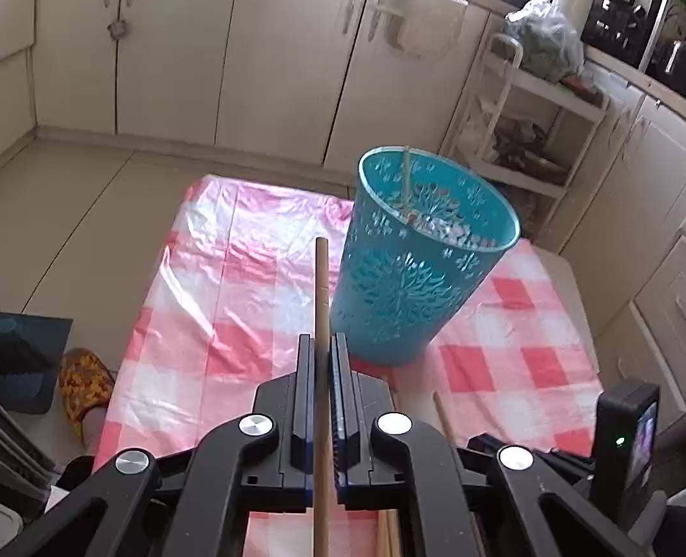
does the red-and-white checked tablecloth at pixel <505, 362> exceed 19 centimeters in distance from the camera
yes
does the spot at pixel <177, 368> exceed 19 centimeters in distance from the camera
yes
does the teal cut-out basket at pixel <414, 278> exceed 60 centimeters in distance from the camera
no
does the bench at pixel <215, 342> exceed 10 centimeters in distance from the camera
yes
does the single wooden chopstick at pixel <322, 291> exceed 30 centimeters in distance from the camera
no
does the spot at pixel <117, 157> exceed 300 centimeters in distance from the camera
no
